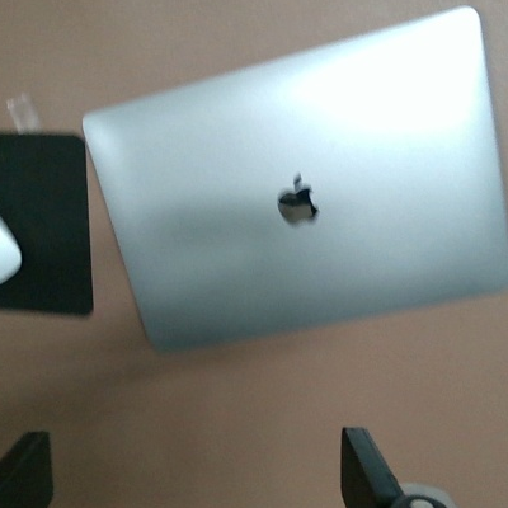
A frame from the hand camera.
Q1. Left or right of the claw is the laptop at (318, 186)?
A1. It's right for the laptop at (318, 186).

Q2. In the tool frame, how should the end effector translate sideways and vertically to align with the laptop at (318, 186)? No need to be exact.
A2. Move 3in right and 4in up.

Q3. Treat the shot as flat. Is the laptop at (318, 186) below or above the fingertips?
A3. The laptop at (318, 186) appears above the fingertips in the shot.

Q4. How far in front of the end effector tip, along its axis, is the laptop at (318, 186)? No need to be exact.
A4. I'd say 9in.

